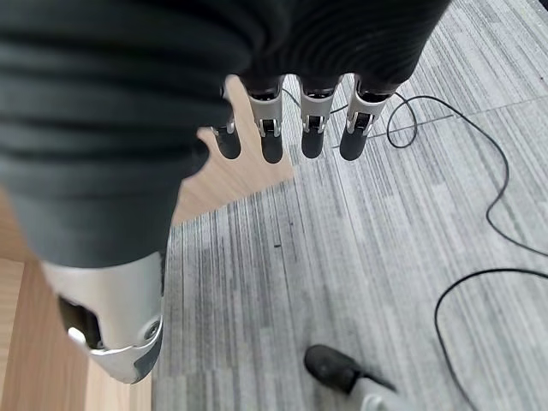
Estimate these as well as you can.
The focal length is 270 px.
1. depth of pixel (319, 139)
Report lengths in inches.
~6.8 inches
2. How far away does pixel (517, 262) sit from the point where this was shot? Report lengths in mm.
~542 millimetres
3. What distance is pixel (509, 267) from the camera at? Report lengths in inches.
~21.3 inches
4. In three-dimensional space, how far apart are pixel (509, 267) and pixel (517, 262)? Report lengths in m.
~0.021 metres
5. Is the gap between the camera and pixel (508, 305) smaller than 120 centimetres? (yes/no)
yes
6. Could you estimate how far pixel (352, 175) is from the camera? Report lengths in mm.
~707 millimetres
